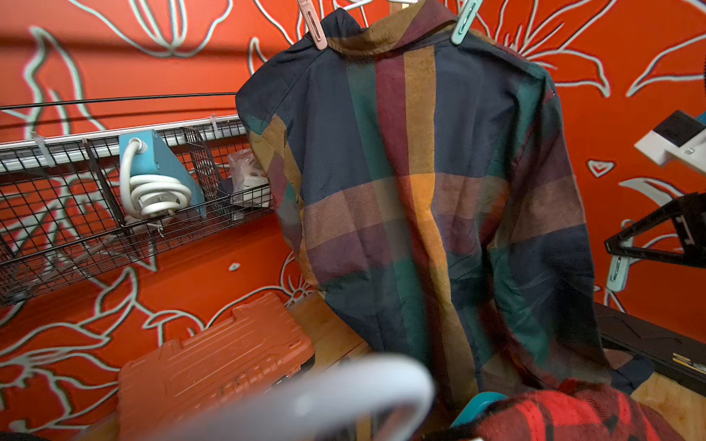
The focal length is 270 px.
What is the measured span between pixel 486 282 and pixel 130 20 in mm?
611

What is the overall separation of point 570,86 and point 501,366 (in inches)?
20.48

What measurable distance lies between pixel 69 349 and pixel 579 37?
99.8 centimetres

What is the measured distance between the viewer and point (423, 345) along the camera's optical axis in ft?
1.238

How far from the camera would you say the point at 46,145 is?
34.7cm

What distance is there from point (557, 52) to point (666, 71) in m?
0.173

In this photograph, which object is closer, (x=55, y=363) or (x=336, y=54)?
(x=336, y=54)

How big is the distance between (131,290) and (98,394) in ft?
0.549

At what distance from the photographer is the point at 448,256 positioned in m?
0.380

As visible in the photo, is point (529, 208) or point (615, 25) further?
point (615, 25)

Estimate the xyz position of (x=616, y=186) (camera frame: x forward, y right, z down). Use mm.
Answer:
(515, 525, -63)

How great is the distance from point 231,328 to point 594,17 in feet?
2.804

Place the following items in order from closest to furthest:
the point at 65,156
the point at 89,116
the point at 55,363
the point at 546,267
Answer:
1. the point at 546,267
2. the point at 65,156
3. the point at 89,116
4. the point at 55,363

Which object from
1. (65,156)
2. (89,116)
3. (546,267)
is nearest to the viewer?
(546,267)

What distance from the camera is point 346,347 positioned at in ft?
1.730

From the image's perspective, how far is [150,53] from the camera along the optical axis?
405mm

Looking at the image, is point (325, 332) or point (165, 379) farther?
point (325, 332)

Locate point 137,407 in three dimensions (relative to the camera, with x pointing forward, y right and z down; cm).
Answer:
(41.0, -30.6, 25.0)

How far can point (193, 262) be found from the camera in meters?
0.521

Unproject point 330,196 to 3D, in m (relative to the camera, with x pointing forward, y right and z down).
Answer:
(0.347, -0.027, -0.029)

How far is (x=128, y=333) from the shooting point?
481mm

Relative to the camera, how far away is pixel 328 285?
15.11 inches

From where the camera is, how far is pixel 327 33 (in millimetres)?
309
